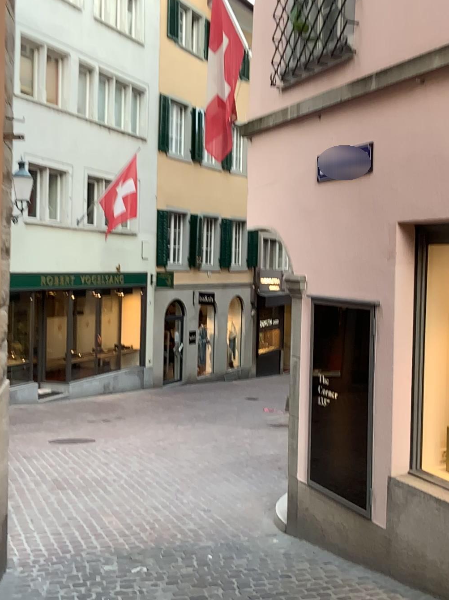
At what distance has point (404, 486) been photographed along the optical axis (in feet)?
15.8

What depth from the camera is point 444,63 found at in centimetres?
439

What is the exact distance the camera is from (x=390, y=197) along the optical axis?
500cm

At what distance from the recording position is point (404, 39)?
4.80 metres

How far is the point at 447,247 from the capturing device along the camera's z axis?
4674 mm
